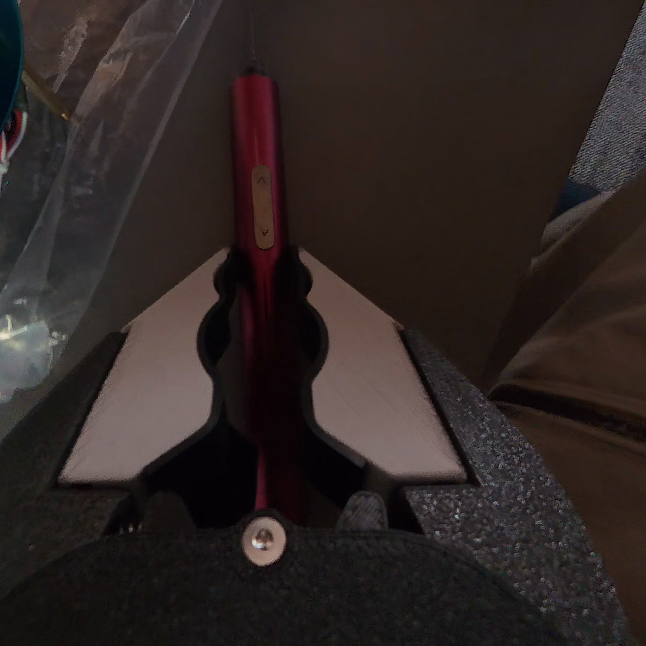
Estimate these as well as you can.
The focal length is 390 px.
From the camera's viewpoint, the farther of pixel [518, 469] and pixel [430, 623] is pixel [518, 469].
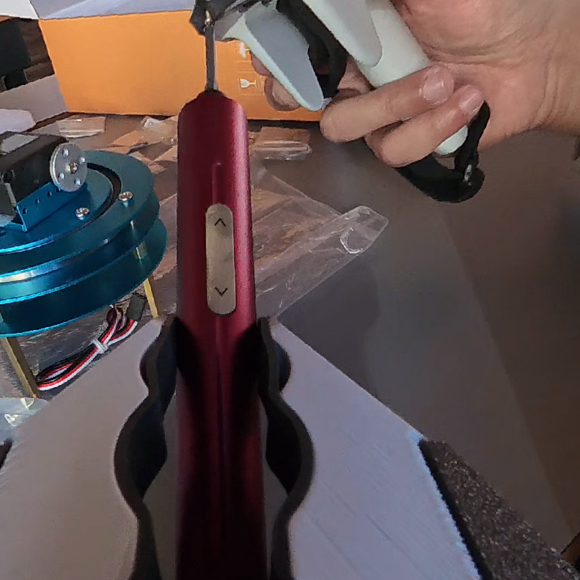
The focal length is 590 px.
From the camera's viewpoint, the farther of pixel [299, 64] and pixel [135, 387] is pixel [299, 64].
